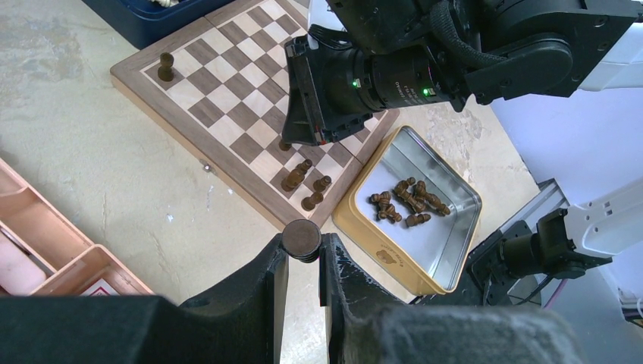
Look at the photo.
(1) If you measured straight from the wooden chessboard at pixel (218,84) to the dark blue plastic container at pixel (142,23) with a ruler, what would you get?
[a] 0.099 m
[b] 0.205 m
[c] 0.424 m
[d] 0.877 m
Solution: a
